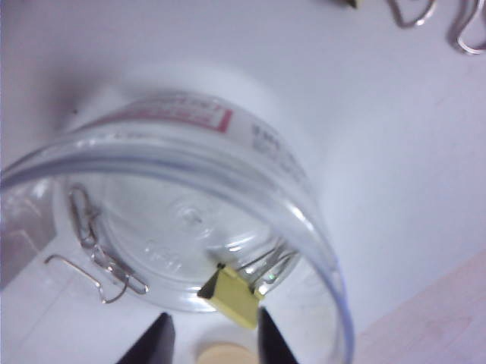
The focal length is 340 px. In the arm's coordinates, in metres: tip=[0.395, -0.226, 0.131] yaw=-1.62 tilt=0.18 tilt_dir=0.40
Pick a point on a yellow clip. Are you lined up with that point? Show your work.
Yellow clip: at (231, 297)
Spot straight below the gripper: (236, 237)
Error right in the picture ≈ -0.001 m
Error up in the picture ≈ -0.021 m
Picture right, in the arm's axes = (cos(yaw), sin(yaw)) = (cos(-1.62), sin(-1.62)) = (-0.049, -0.999)
Picture up, in the arm's axes = (-sin(yaw), cos(yaw)) = (0.999, -0.049)
Move = error right * picture right + error up * picture up = -0.001 * (-0.049, -0.999) + (-0.021) * (0.999, -0.049) = (-0.021, 0.002) m
Goal = tip + move = (0.395, -0.226) + (-0.021, 0.002) = (0.374, -0.224) m
Distance to move = sqrt((-0.021)^2 + 0.002^2) = 0.021 m
Lined up (within 0.02 m)? 0.021 >= 0.02, so no
